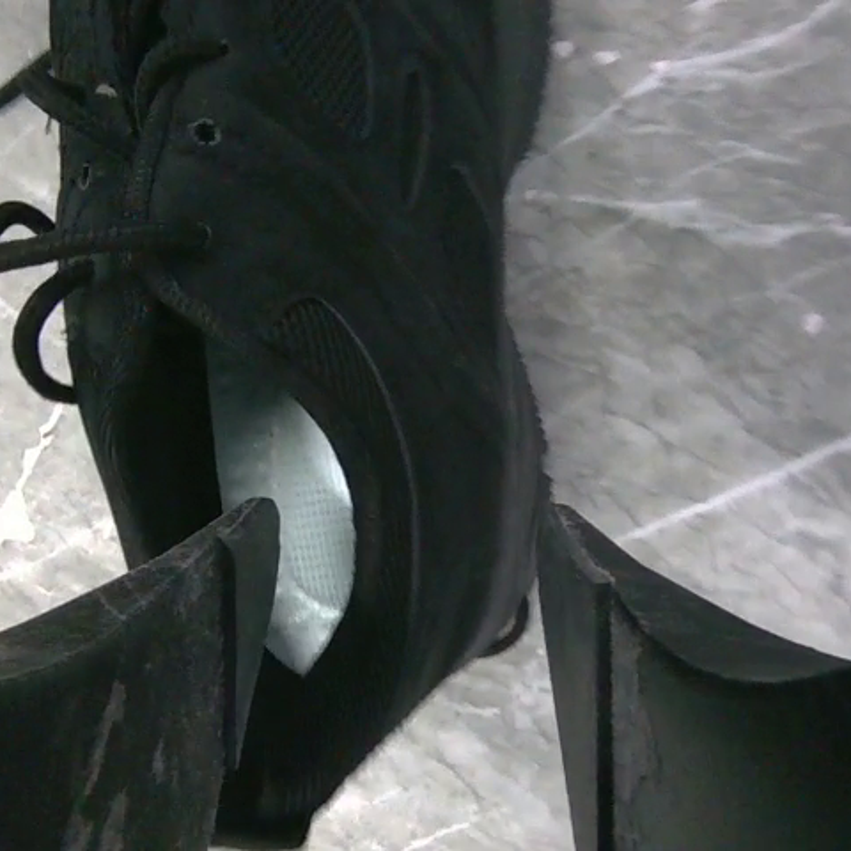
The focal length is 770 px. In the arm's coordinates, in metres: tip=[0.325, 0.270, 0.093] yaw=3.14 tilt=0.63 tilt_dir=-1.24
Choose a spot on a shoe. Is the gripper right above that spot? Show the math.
Shoe: at (298, 132)
Spot straight below the gripper: (406, 518)
Offset right in the image ≈ -0.016 m
Offset up in the image ≈ 0.070 m
Image right, in the arm's axes = (cos(yaw), sin(yaw)) = (cos(3.14), sin(3.14)) = (-1.000, 0.002)
Image up, in the arm's axes = (-sin(yaw), cos(yaw)) = (-0.002, -1.000)
Move = offset right × image right + offset up × image up = -0.016 × (-1.000, 0.002) + 0.070 × (-0.002, -1.000) = (0.016, -0.070) m
Target = tip + move = (0.325, 0.270) + (0.016, -0.070) = (0.341, 0.200) m
Length of the move = √(0.016² + (-0.070)²) = 0.072 m
Lined up (within 0.02 m)? 0.072 ≥ 0.02, so no
